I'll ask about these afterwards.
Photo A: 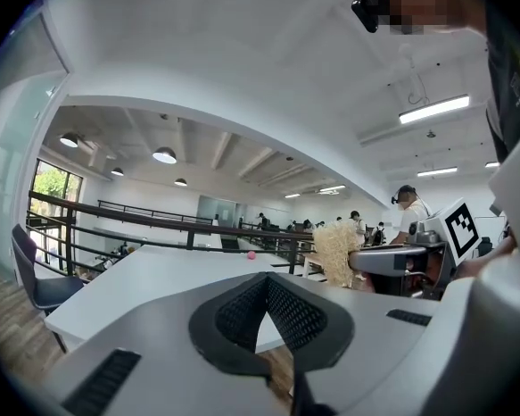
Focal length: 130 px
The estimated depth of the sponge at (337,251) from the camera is 0.16 m.
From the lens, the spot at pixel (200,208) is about 6.35 m away.
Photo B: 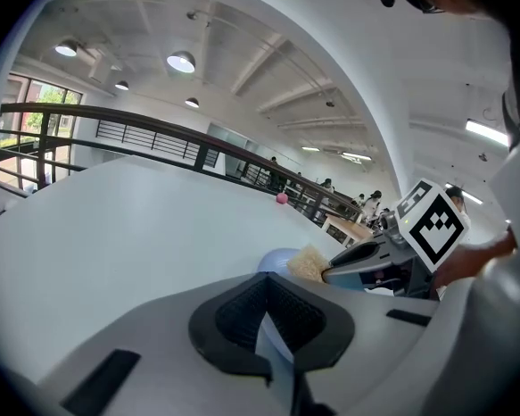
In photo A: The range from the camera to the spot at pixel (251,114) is 1.54 m.
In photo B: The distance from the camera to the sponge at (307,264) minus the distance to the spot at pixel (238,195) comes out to -0.48 m.
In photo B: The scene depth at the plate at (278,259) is 0.25 m.
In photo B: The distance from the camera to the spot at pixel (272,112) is 5.27 m.
